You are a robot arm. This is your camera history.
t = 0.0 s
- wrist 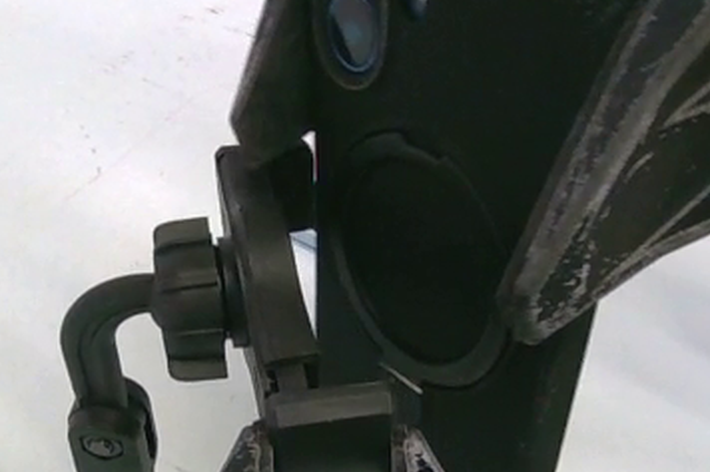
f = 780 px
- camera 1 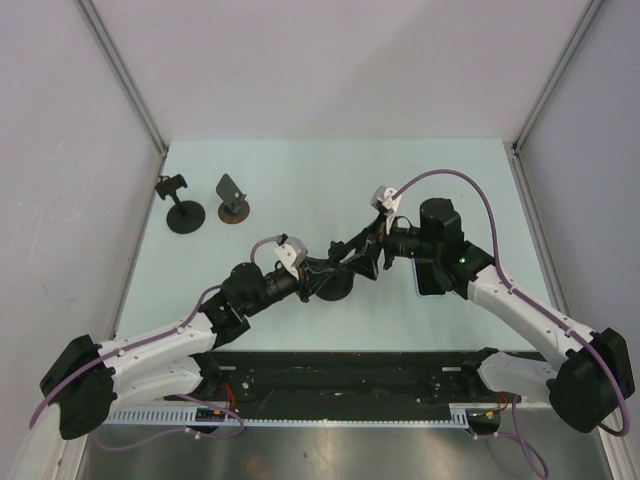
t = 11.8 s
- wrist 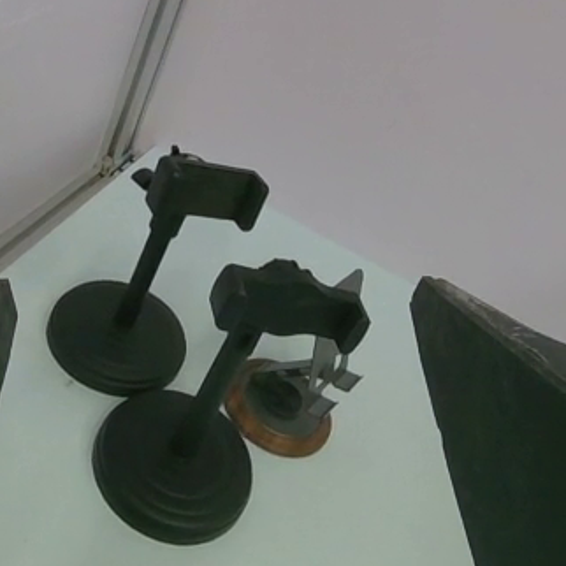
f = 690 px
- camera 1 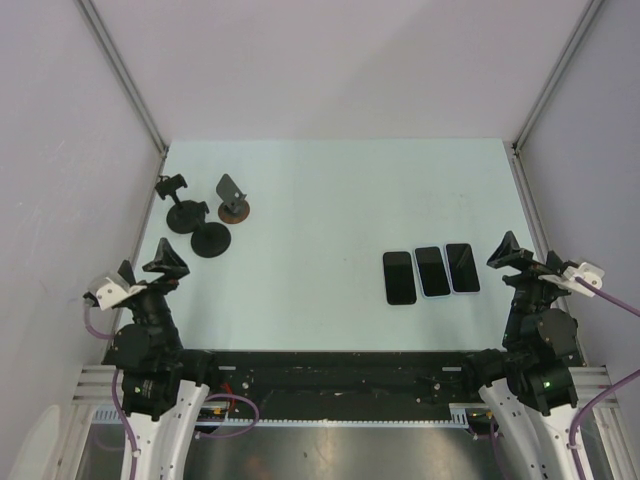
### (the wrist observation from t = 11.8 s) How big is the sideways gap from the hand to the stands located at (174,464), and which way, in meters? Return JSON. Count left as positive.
{"left_m": 0.029}

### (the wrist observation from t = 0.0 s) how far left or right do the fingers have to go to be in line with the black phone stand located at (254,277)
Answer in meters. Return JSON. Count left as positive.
{"left_m": 0.018}

